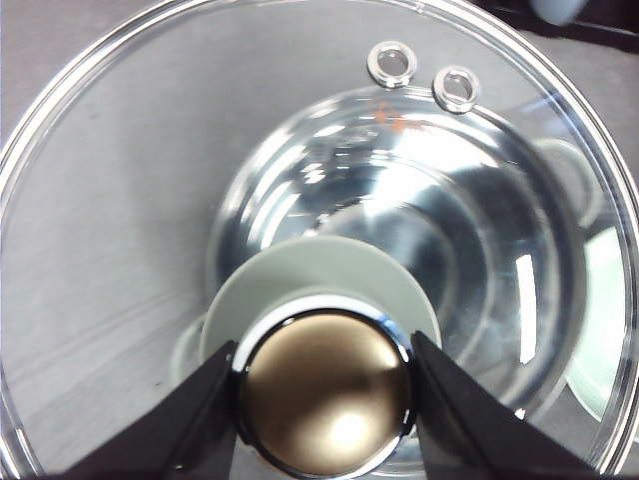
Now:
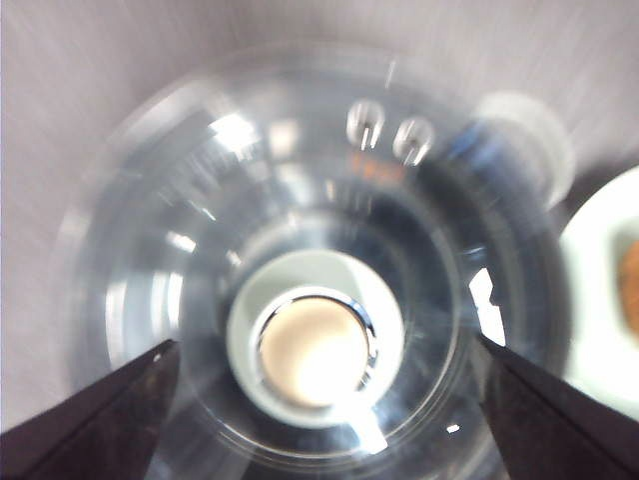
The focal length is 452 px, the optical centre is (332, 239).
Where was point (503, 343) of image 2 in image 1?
[536, 318]
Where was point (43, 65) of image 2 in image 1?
[177, 39]
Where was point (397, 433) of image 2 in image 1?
hidden
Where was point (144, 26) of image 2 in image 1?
[267, 28]
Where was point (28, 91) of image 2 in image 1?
[159, 57]
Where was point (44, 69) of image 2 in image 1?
[177, 43]
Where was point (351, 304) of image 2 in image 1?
moved
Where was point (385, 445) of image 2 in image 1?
hidden
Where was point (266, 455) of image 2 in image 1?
hidden
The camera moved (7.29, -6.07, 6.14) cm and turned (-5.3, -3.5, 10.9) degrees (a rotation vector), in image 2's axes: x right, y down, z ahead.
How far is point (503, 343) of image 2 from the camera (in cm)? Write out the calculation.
Match in image 1: (536, 318)
Lens distortion: small
With the camera's turn undone = (536, 318) rotated by (5.3, 3.5, -10.9) degrees = (576, 234)
Disparity in y = 234 − 343 = -109 px
Pixels from centre = 234 − 239 = -5 px
Depth = (focal length × move down − pixels from centre × move ahead) ÷ disparity = (452 × (-6.07) − (-5) × 6.14) ÷ (-109) = (-2743.64 − (-30.7)) ÷ (-109) = -2712.94 ÷ (-109) = 24.9 cm
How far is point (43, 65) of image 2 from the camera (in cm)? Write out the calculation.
Match in image 1: (177, 39)
Lens distortion: small
With the camera's turn undone = (177, 39) rotated by (5.3, 3.5, -10.9) degrees = (162, 24)
Disparity in x = 162 − 43 = 119 px
Pixels from centre = 162 − 332 = -170 px
Depth = (focal length × move right − pixels from centre × move ahead) ÷ disparity = (452 × 7.29 − (-170) × 6.14) ÷ 119 = (3295.08 − (-1043.8)) ÷ 119 = 4338.88 ÷ 119 = 36.5 cm
